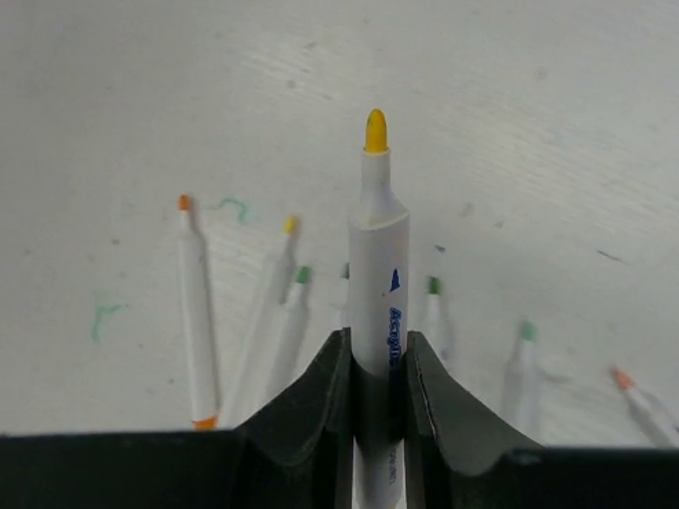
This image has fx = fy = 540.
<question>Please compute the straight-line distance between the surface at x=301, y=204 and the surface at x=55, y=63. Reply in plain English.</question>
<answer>Best guess: 14 cm.</answer>
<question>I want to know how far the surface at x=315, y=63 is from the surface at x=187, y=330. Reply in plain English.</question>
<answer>Roughly 14 cm in a straight line.</answer>
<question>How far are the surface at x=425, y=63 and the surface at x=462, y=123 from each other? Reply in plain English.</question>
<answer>~3 cm</answer>
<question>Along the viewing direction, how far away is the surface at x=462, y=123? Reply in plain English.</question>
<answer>I'd estimate 23 cm.</answer>
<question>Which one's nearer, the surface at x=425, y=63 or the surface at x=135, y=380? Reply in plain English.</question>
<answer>The closer one is the surface at x=425, y=63.</answer>
